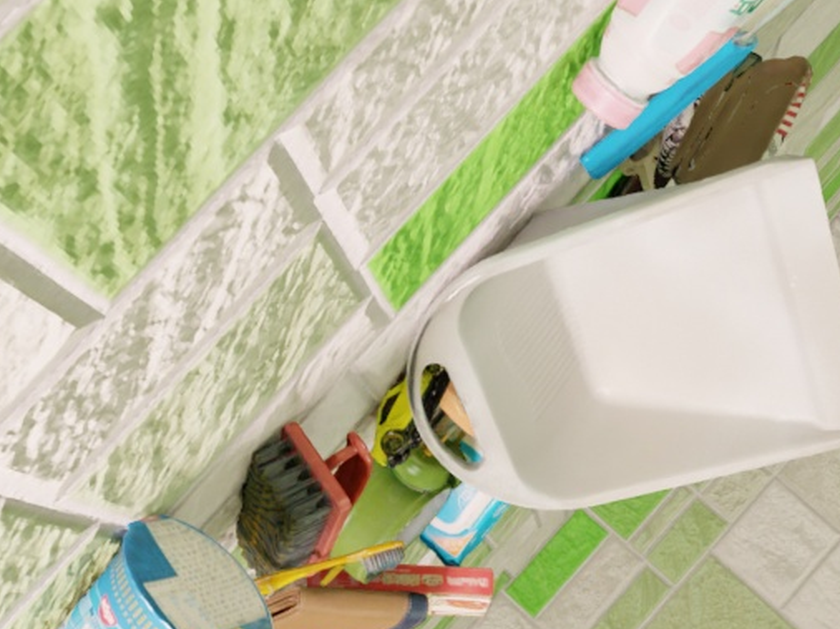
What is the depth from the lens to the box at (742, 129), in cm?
105.2
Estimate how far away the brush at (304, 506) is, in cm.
93.8
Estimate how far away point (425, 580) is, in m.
1.256
